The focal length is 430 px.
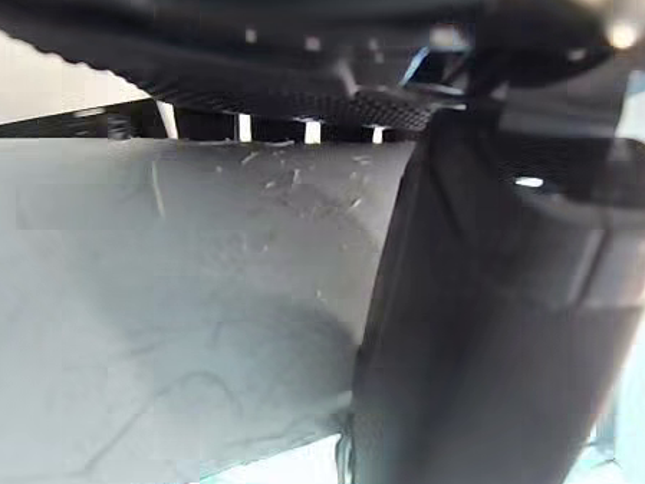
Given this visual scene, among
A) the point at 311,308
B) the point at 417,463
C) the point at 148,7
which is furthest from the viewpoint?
the point at 311,308

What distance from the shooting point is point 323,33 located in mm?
48

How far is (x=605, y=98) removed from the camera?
0.161 ft

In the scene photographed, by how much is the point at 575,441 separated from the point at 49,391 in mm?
83

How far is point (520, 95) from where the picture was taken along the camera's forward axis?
49 mm

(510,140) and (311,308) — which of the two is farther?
(311,308)

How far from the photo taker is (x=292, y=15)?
4.6cm

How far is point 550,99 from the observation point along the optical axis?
0.160ft

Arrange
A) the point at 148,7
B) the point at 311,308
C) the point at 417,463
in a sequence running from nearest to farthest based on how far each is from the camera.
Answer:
the point at 148,7, the point at 417,463, the point at 311,308

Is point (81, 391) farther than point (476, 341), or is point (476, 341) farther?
point (81, 391)

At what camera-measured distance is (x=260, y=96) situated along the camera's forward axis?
0.076 metres

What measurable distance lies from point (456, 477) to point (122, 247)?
0.235 ft

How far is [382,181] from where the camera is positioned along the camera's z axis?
10.7 cm

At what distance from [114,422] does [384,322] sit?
50mm

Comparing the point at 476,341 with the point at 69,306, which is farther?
the point at 69,306

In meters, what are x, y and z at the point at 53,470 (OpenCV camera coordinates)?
(-0.044, 0.038, 0.078)

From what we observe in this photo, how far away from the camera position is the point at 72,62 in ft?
0.207

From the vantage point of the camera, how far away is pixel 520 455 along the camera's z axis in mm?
62

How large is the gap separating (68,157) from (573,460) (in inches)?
4.16

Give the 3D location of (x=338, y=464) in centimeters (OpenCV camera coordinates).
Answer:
(0.3, 4.3, 8.7)

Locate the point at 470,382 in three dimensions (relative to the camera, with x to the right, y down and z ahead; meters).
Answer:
(0.020, 0.019, 0.057)

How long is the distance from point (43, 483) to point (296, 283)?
5.3cm

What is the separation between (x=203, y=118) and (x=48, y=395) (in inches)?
2.78
